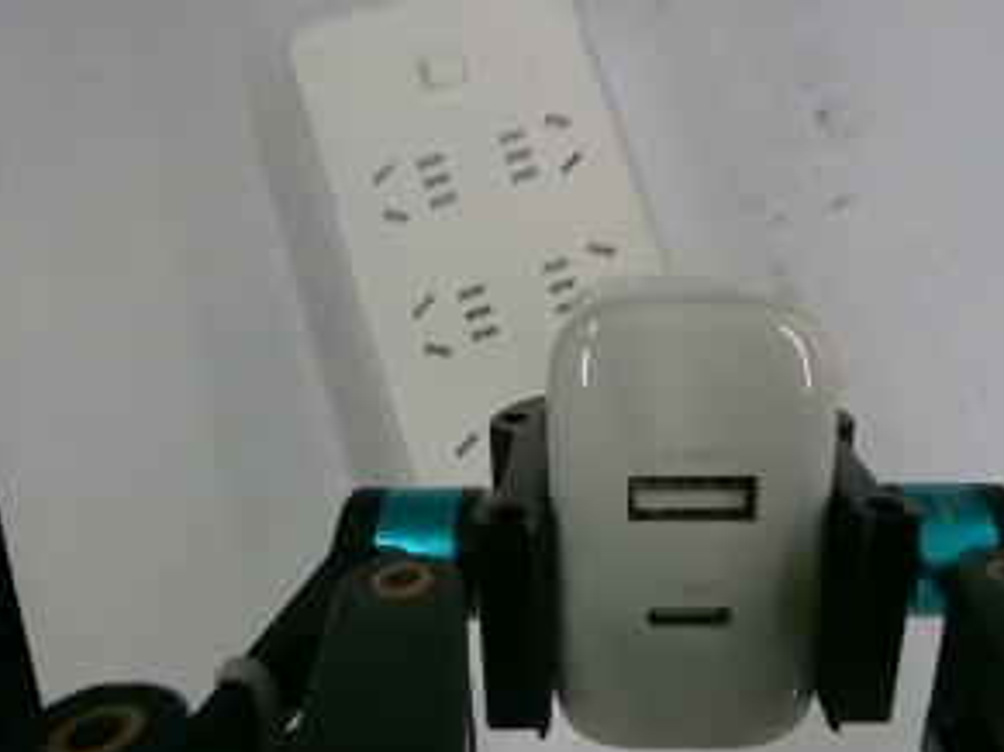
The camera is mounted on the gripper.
What does the white charger at (x=691, y=401) measure across?
about 3.0 centimetres
Please estimate how far the white charger at (x=691, y=401) lies from the power strip at (x=477, y=167).
about 16.3 centimetres
